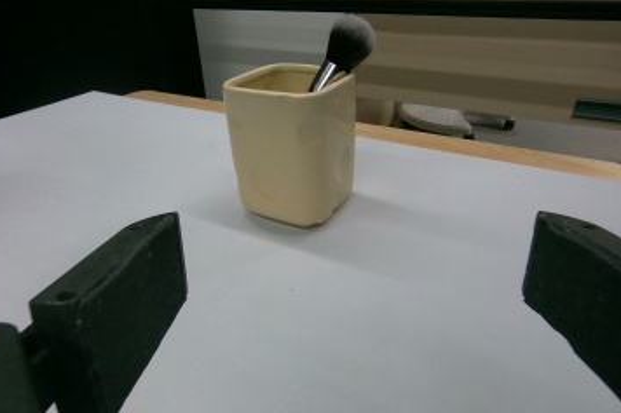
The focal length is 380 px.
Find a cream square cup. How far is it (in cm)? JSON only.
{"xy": [292, 143], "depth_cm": 25.9}
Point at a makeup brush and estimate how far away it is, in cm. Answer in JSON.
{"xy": [342, 47], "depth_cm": 27.5}
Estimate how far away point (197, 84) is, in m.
1.68
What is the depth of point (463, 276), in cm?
25.4
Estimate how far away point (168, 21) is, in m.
1.53
